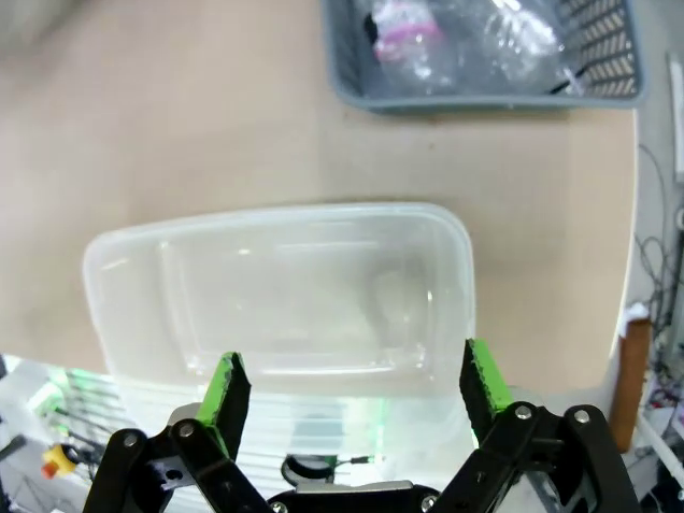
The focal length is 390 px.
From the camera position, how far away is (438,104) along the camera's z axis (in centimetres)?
22.4

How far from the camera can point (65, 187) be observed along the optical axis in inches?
15.32

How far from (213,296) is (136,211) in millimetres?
128

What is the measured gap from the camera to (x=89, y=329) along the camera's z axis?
1.413 ft

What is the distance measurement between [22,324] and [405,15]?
647 millimetres

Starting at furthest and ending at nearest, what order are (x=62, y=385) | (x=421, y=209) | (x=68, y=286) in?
(x=62, y=385) > (x=68, y=286) > (x=421, y=209)

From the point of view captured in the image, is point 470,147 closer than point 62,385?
Yes

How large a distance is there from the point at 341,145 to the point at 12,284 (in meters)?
0.526

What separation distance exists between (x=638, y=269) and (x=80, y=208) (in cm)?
160.6

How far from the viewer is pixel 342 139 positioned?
1.129 feet

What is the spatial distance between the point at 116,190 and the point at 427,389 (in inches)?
15.94

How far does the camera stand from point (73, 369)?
45.5 cm

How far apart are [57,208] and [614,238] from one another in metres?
0.643

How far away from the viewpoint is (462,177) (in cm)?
34.0

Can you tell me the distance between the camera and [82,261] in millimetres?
409

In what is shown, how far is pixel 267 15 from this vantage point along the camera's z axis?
0.322 metres

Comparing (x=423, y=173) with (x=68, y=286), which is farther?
(x=68, y=286)

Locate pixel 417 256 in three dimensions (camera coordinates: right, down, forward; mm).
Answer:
(71, 0, 362)

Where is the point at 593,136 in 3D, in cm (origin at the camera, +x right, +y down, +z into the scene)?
(24.5, -11.9, 31.4)

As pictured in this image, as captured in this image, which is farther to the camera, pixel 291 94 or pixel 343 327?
pixel 343 327

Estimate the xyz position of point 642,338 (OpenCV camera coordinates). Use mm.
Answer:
(1154, 307, 1157)

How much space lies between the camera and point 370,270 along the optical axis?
37.0 centimetres

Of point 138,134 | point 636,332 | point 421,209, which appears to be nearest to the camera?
point 421,209
